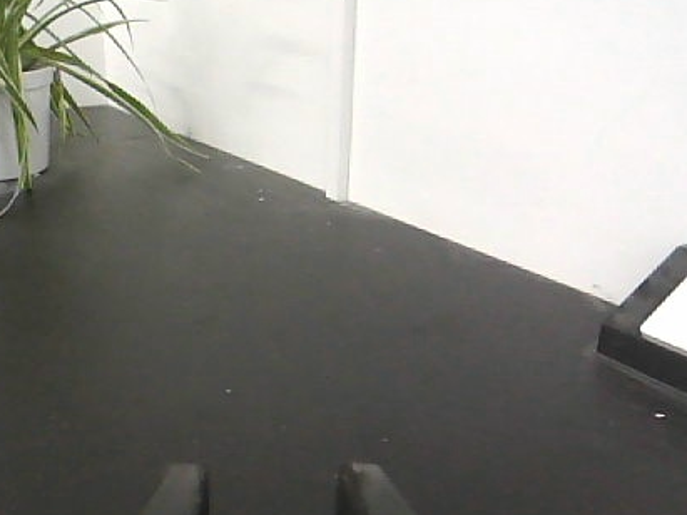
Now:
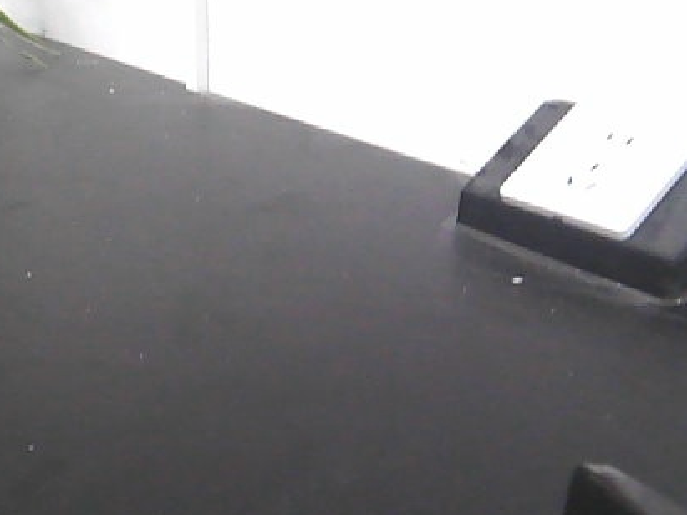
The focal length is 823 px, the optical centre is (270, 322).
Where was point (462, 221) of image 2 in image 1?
[602, 351]
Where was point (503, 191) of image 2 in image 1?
[644, 329]
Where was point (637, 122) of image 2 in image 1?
out of view
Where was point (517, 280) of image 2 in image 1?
[660, 415]
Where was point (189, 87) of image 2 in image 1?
[329, 196]
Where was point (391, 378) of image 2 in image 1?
[554, 510]
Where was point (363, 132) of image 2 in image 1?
[498, 251]
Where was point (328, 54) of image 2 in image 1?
[467, 180]
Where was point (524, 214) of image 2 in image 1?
[663, 352]
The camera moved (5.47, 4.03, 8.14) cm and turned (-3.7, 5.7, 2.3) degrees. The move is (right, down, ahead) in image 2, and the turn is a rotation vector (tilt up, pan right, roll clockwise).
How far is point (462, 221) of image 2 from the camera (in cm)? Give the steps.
Same point in image 1: (602, 351)
Lens distortion: small
With the camera's turn undone = (602, 351) rotated by (3.7, -5.7, -2.3) degrees = (510, 286)
Shift in y = 286 - 221 = 65 px
Pixels from centre = 286 - 322 = -36 px
Depth = (focal length × move down - pixels from centre × move ahead) / shift = (823 × 4.03 - (-36) × 8.14) / 65 = (3316.69 - (-293.04)) / 65 = 3609.73 / 65 = 55.5 cm
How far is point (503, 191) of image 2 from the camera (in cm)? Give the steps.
Same point in image 1: (644, 329)
Lens distortion: small
With the camera's turn undone = (644, 329) rotated by (3.7, -5.7, -2.3) degrees = (549, 264)
Shift in y = 264 - 191 = 73 px
Pixels from centre = 264 - 322 = -58 px
Depth = (focal length × move down - pixels from centre × move ahead) / shift = (823 × 4.03 - (-58) × 8.14) / 73 = (3316.69 - (-472.12)) / 73 = 3788.81 / 73 = 51.9 cm
